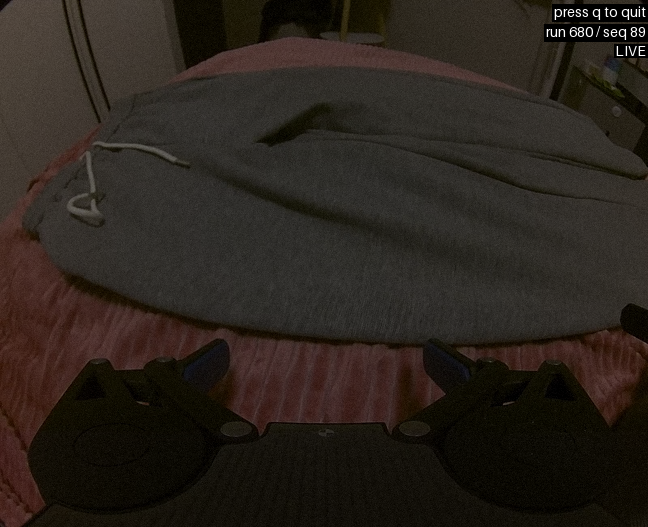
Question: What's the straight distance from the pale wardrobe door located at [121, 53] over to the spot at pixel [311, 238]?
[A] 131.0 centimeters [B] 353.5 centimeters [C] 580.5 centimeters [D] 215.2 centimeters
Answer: [A] 131.0 centimeters

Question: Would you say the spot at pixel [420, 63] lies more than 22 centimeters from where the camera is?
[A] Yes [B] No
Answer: [A] Yes

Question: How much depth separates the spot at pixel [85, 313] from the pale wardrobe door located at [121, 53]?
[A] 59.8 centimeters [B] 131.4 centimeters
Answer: [A] 59.8 centimeters

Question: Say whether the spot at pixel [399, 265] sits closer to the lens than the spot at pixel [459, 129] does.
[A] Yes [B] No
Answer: [A] Yes

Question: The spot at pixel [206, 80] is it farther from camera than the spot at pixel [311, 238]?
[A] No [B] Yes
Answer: [B] Yes

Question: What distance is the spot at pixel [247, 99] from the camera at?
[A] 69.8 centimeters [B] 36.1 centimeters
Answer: [B] 36.1 centimeters

